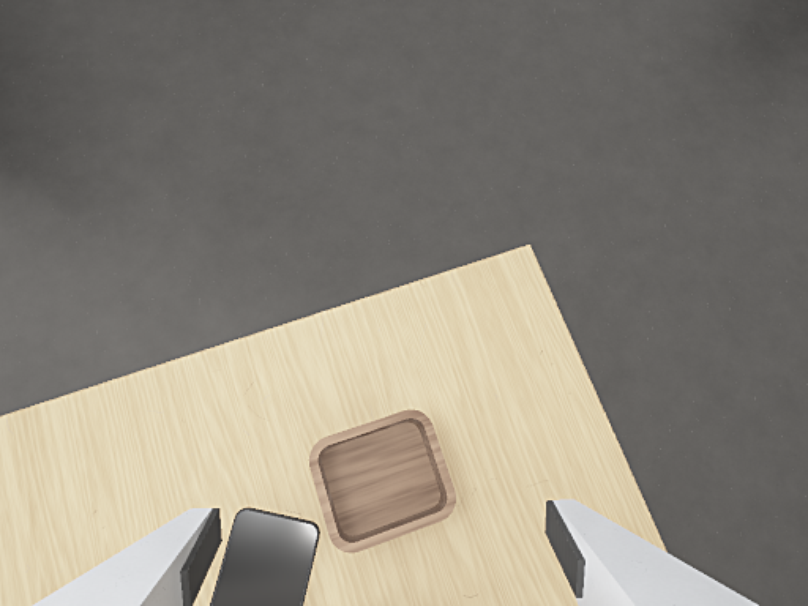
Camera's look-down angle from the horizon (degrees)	73°
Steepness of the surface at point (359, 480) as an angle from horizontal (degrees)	0°
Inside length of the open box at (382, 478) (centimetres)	8.6 cm
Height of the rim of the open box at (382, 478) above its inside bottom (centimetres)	4.1 cm
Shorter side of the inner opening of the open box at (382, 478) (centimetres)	7.3 cm
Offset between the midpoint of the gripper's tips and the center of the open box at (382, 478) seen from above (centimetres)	0.9 cm
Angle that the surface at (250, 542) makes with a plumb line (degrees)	90°
